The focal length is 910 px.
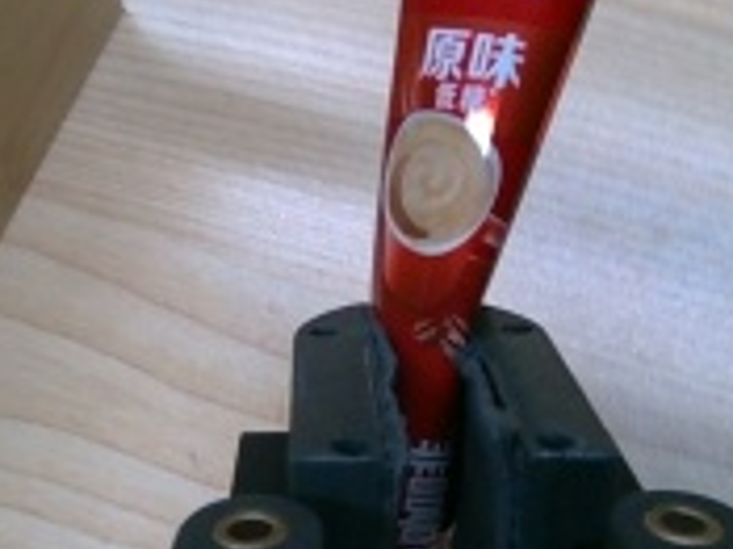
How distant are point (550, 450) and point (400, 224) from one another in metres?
0.027

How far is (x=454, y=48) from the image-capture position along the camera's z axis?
0.082 m

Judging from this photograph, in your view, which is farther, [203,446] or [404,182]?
[203,446]

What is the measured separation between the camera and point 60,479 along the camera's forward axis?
0.157 meters

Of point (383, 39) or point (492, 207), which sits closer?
point (492, 207)

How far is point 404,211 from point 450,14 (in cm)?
1.9

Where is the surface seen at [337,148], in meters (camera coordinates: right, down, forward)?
(-0.006, -0.024, 0.176)

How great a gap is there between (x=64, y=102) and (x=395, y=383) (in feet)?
0.393

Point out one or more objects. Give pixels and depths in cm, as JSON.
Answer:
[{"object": "sachet", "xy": [500, 81], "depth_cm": 8.2}]

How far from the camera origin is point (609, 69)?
175 millimetres

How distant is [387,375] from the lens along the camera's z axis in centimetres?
8.9

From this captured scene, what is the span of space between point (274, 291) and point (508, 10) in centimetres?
9.5

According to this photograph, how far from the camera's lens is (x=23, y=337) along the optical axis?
0.169 m

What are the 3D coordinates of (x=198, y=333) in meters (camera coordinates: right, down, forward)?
(-0.031, 0.011, 0.165)

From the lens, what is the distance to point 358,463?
0.074 m

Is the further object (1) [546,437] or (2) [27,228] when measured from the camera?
(2) [27,228]

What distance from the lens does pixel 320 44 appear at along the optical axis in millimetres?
185

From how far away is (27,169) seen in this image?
179mm
